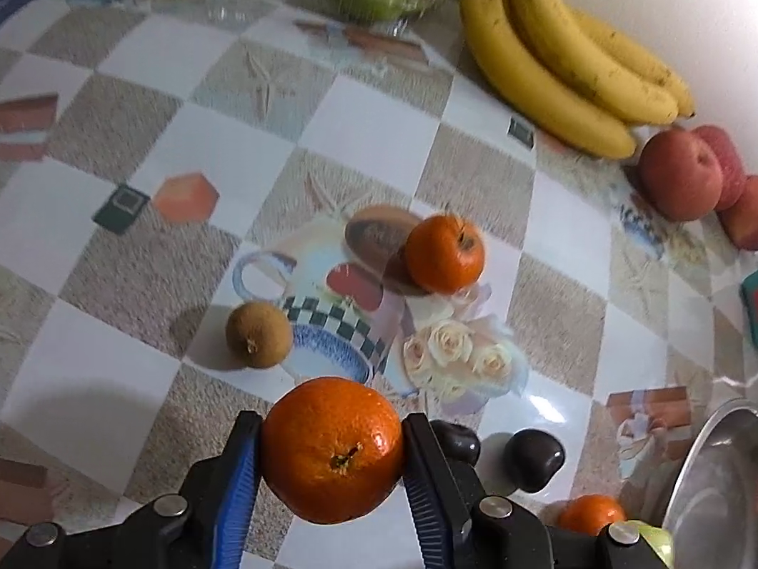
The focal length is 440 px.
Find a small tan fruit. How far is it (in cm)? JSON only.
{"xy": [257, 332], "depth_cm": 16.2}
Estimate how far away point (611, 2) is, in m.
0.254
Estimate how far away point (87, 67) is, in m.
0.207
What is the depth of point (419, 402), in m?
0.188
